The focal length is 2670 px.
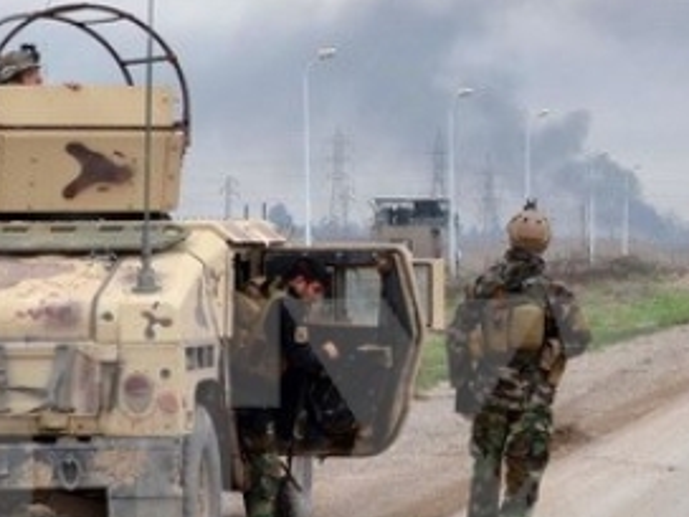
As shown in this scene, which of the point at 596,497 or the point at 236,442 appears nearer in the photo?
the point at 236,442

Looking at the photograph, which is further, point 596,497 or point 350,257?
point 596,497

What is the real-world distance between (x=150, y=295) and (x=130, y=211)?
6.66 ft

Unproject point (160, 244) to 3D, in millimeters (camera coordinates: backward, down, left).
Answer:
(-14864, -78, 1018)

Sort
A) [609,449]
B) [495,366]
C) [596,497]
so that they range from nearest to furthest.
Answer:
1. [495,366]
2. [596,497]
3. [609,449]

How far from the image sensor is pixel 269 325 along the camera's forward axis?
52.3 feet

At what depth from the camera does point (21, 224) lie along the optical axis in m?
15.6

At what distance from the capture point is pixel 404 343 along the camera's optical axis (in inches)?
632

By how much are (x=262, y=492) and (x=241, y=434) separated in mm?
363

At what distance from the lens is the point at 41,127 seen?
1596 centimetres

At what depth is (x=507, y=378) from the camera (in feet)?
48.5

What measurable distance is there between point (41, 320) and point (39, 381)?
12.5 inches

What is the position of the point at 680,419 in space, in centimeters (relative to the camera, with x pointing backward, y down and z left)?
(-2730, 165, -344)

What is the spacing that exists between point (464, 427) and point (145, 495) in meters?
12.8

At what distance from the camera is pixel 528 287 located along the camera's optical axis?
14.9m

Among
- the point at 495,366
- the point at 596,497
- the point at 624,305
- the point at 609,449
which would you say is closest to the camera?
the point at 495,366

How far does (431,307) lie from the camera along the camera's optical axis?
1671 cm

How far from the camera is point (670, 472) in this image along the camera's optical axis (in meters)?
20.9

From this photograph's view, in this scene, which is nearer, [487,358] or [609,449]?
[487,358]

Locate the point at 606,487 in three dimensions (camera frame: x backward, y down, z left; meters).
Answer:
(-19.68, 1.69, -1.94)

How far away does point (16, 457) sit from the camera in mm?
13847

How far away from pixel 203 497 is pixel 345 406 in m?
1.86

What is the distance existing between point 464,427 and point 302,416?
416 inches
